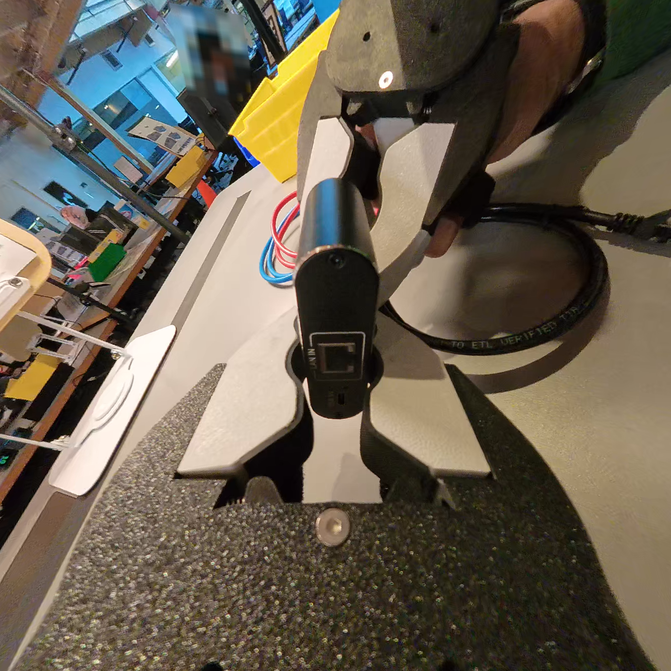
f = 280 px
How much more depth does the table near [545, 433] have than the point at [636, 506]? (in inches)
=> 0.9 inches
Looking at this photo, what's the depth of the point at [166, 272]? (in inches)
=> 149.7 inches
How far back from the lens is the small black switch near [336, 290]? (in inches)
=> 2.8 inches
Tell me the distance between the camera and the point at [613, 342]. (in inches)
=> 4.9 inches
Please report the distance between the lens and the point at [498, 0]. (in inches)
=> 3.9 inches
Which has more distance from the camera: the point at [109, 305] or the point at [201, 428]?
=> the point at [109, 305]
